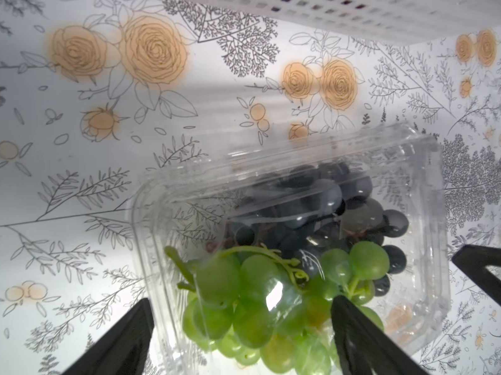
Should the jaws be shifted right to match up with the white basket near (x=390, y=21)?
yes
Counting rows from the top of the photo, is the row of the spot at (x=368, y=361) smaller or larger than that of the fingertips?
larger
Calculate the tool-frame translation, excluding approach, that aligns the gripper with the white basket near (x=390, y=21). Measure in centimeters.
10.1 cm right, 11.7 cm up
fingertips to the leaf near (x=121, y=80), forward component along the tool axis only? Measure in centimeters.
8.3 cm
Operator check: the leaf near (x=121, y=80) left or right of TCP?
left
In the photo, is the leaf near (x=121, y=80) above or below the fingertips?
above
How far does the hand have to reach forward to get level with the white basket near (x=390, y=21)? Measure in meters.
0.111 m
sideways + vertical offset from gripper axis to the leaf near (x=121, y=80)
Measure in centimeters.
7.4 cm left, 8.4 cm up
